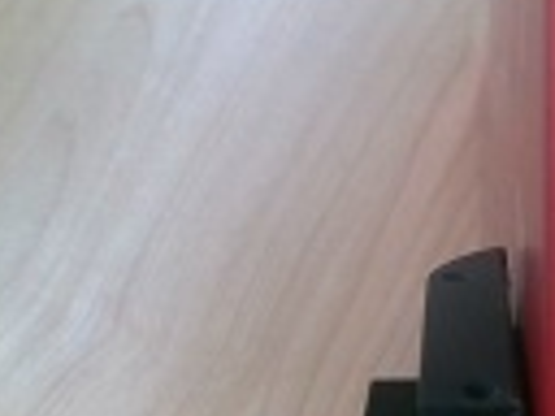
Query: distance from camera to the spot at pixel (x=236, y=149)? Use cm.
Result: I'd say 31.2 centimetres.
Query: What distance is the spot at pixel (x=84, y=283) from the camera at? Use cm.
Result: Estimated at 30.7 centimetres.
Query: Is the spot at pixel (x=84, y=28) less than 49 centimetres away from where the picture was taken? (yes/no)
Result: yes
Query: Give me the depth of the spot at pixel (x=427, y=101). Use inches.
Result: About 12.3 inches.
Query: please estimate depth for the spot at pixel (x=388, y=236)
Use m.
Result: The depth is 0.306 metres.
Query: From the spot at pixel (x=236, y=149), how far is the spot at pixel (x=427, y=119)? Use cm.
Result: Looks like 6.2 centimetres.
